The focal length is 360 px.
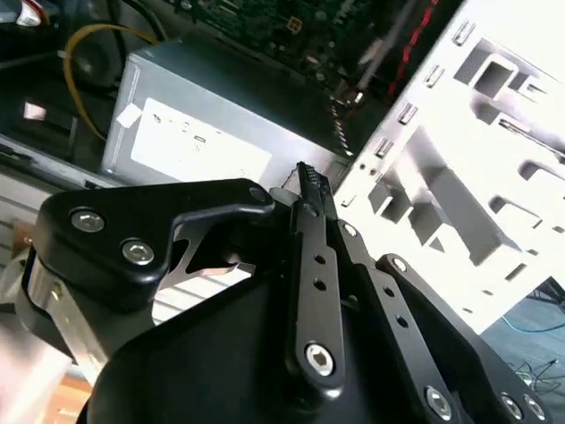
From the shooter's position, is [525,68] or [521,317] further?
[521,317]

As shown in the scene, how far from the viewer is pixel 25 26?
259 mm

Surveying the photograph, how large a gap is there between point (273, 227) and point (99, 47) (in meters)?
0.316

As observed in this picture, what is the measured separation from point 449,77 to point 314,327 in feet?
0.519

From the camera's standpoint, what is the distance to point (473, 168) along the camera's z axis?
14.92 inches

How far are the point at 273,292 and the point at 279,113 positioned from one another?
0.163 m

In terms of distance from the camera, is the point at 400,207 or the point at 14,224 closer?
the point at 400,207

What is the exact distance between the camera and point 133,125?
21.0cm

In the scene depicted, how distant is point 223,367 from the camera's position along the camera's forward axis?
64 millimetres

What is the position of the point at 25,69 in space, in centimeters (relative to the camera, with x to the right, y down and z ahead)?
(-22.0, -12.2, 29.7)

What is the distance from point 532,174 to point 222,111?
0.341 m

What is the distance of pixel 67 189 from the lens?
0.738ft

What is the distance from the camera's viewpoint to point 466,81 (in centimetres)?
30.2

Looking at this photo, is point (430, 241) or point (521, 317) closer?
point (430, 241)

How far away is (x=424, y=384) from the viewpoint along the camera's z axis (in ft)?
0.227

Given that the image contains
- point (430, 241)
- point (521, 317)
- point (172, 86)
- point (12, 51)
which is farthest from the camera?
point (521, 317)

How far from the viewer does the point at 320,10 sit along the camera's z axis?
0.976 feet

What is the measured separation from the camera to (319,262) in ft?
0.323

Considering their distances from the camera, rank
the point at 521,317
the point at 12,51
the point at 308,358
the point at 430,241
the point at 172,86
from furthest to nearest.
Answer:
the point at 521,317
the point at 430,241
the point at 12,51
the point at 172,86
the point at 308,358

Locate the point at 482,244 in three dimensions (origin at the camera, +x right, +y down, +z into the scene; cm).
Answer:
(15.8, 2.6, 27.9)

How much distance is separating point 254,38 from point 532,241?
0.404 metres

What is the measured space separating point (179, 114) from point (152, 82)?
2.2 centimetres

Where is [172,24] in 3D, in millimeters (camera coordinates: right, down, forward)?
(-100, -170, 317)
